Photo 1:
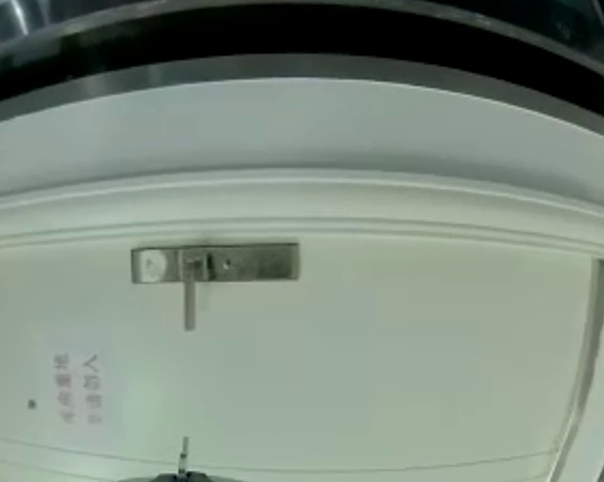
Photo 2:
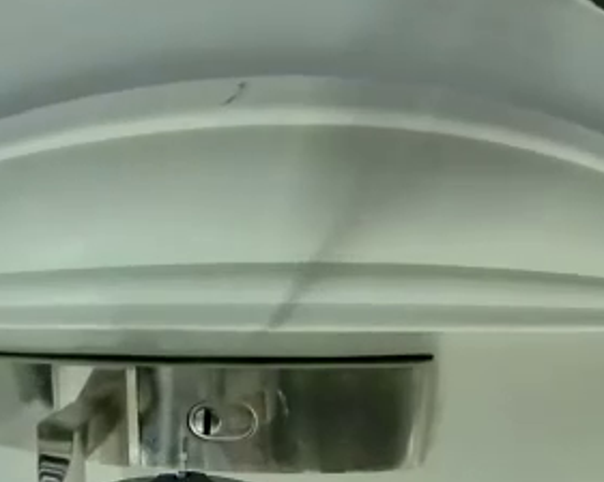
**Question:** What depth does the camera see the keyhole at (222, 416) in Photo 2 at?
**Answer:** Roughly 16.1 cm.

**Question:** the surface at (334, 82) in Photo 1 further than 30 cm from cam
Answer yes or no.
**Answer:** Yes.

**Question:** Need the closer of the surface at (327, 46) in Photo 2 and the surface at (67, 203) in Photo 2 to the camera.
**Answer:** The surface at (67, 203) in Photo 2.

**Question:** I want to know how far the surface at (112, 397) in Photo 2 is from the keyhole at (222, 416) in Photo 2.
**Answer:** Roughly 6.6 cm.

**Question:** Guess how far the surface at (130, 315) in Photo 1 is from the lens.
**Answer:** Roughly 58.3 cm.

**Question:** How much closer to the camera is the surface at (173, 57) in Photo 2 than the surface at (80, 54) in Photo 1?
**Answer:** 30.5 cm.

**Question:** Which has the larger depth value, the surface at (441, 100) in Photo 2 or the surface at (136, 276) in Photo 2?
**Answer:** The surface at (441, 100) in Photo 2.

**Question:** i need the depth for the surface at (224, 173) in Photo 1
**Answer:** Roughly 57.9 cm.

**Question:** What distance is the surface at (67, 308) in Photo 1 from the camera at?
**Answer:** Roughly 56.2 cm.

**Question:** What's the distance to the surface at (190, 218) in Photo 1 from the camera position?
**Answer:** Roughly 58.4 cm.

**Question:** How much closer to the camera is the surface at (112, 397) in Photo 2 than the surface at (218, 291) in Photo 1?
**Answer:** 46.6 cm.

